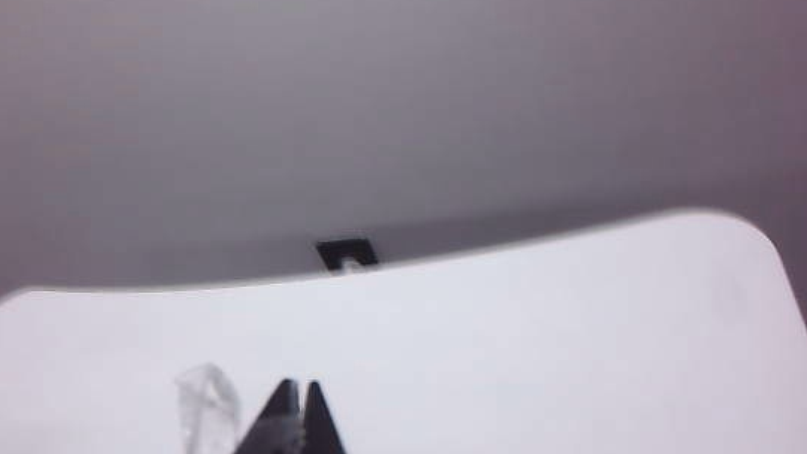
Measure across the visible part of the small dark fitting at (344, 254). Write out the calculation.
Actual size ≈ 8.6 cm
Opposite edges: (321, 258), (374, 250)
Apparent size = √((374 - 321)² + (258 - 250)²) = 54 px
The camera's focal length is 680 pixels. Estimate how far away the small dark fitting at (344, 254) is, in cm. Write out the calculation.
Depth = focal length · actual size / apparent size = 680 · 8.6 / 54 = 108.3 cm
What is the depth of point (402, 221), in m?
0.960
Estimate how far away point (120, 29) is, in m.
0.838
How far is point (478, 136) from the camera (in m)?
0.842
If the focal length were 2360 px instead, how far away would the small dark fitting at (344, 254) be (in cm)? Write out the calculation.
Depth = focal length · actual size / apparent size = 2360 · 8.6 / 54 = 375.9 cm
